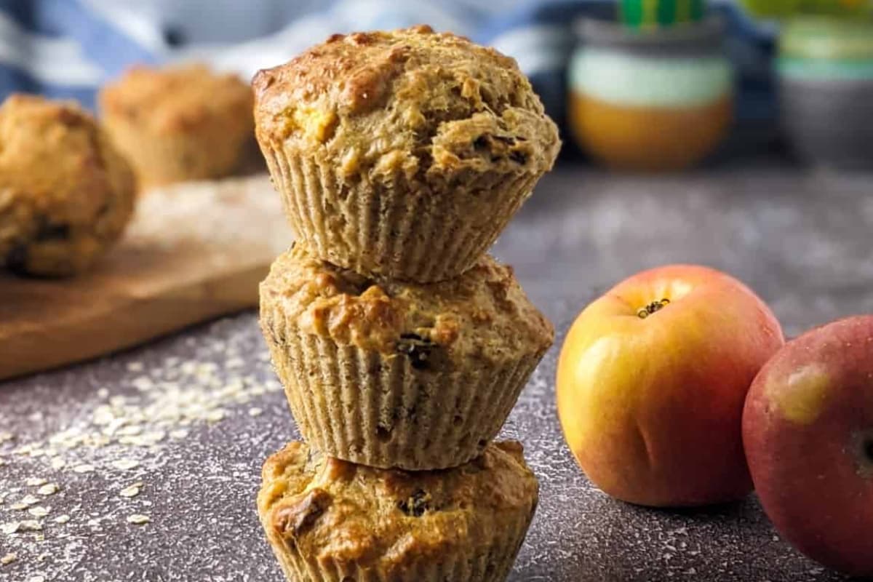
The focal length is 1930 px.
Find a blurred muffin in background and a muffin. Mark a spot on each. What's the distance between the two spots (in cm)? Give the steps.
Blurred muffin in background: pixel (180, 124), depth ~ 86.0 cm
Muffin: pixel (402, 149), depth ~ 43.8 cm
Offset across the image ~ 11.4 cm
Depth offset = 86.0 - 43.8 = 42.2 cm
Total distance = sqrt(offset across the image**2 + depth offset**2) = sqrt(11.4**2 + 42.2**2) = 43.7 cm
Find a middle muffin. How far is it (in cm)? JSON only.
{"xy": [399, 359], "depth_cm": 45.0}
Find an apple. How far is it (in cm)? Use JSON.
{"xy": [664, 385], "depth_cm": 50.9}
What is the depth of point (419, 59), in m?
0.453
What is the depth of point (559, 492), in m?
0.536
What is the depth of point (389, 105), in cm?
44.4
